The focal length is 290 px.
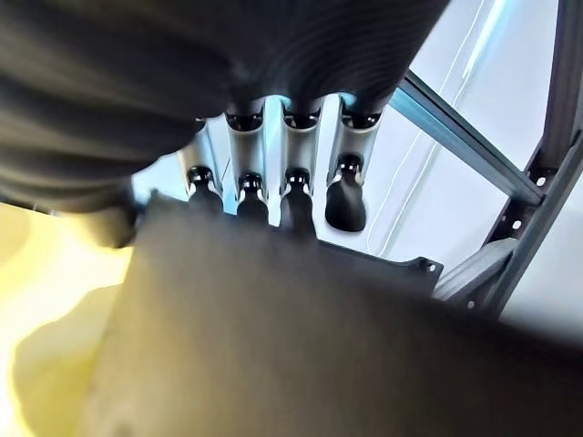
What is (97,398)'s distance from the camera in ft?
0.277

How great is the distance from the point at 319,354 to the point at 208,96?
66 mm

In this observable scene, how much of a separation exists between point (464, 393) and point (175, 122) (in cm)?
8.6

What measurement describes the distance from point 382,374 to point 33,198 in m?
0.094

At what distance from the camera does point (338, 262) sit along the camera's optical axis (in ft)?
0.286

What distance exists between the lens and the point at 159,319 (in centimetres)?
8.6

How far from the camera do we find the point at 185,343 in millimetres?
80

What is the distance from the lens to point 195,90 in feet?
0.195

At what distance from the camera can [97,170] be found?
6.6cm

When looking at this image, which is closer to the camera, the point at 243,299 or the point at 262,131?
the point at 243,299

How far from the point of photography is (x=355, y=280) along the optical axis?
8.1 cm

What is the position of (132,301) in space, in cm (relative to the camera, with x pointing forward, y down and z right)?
(9.2, 2.2, -4.7)

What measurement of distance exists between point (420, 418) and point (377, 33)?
0.274ft

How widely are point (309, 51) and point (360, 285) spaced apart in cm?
5.9

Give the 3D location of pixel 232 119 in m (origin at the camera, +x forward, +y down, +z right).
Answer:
(0.120, -0.047, -0.019)

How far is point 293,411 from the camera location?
0.067 metres

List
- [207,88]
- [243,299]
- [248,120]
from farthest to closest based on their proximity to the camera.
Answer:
[248,120] > [243,299] > [207,88]

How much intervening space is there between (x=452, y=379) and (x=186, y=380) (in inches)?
2.52

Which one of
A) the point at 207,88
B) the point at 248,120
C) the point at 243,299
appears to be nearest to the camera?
the point at 207,88

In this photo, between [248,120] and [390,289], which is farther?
[248,120]

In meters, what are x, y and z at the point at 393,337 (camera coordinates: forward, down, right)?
(0.071, 0.026, 0.029)

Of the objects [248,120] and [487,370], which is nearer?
[487,370]

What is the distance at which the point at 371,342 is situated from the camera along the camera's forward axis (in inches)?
2.80
